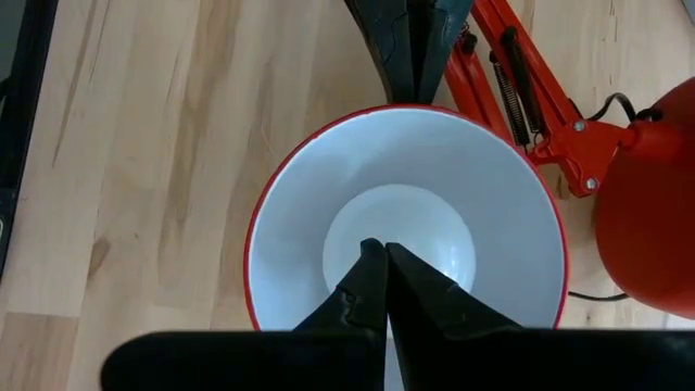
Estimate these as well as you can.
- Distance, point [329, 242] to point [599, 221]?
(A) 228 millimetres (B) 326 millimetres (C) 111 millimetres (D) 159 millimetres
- (A)
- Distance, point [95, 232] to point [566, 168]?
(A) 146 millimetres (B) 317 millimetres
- (B)
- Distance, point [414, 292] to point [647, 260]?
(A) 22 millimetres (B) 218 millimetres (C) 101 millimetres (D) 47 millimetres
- (B)
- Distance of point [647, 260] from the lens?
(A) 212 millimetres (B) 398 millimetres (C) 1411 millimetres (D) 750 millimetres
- (A)
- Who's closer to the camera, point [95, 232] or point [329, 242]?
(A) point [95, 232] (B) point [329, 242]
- (B)
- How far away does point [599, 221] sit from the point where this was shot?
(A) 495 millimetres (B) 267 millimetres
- (B)
